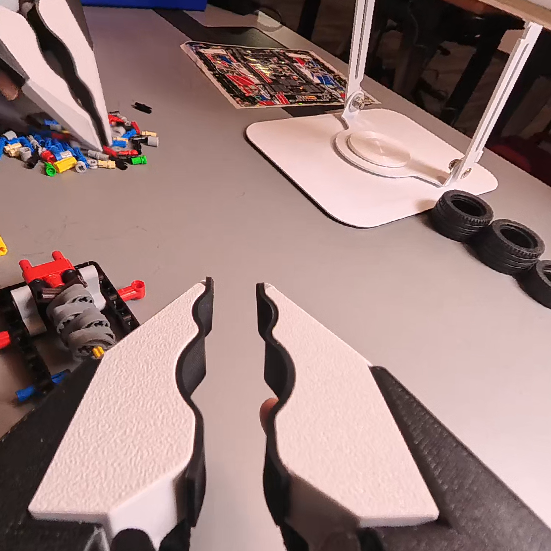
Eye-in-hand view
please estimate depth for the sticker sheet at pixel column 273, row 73 Roughly 0.530 m.
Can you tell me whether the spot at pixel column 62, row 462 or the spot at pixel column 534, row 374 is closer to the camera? I'd say the spot at pixel column 62, row 462.
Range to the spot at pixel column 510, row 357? 0.264 m.
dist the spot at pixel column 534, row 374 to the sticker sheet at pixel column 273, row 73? Approximately 0.443 m.
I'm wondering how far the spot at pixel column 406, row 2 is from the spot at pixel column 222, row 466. About 1.884 m apart.
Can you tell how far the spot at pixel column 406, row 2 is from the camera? The spot at pixel column 406, row 2 sits about 1.648 m away.
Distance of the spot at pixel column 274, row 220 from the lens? Maybe 0.310 m.
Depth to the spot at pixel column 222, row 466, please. It's 0.167 m away.
